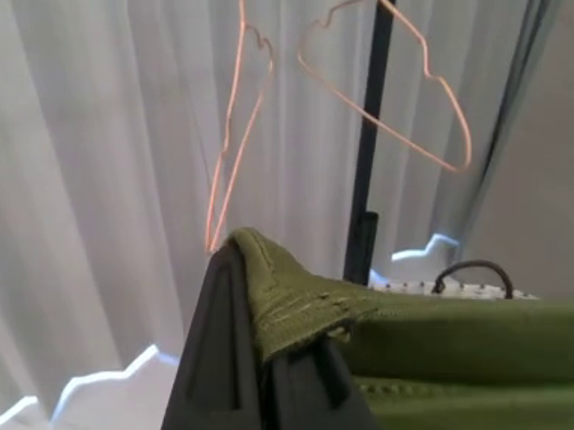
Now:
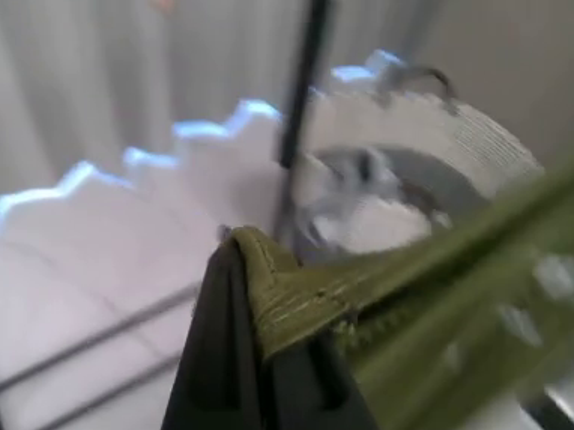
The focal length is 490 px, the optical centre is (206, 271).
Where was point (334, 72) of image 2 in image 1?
[393, 257]
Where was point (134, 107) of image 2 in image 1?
[198, 294]
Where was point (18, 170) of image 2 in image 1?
[88, 353]
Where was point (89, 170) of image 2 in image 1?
[153, 353]
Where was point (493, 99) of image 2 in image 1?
[560, 279]
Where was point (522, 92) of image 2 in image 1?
out of view
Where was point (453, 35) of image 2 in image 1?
[505, 219]
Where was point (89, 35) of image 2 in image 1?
[159, 236]
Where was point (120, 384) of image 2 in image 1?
out of view
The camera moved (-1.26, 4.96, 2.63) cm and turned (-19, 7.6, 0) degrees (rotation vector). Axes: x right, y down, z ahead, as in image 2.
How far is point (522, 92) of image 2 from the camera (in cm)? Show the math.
In image 1: out of view, so can't triangulate
Depth ≈ 136.5 cm
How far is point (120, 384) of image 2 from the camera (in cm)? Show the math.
In image 1: out of view, so can't triangulate
Depth ≈ 111.6 cm
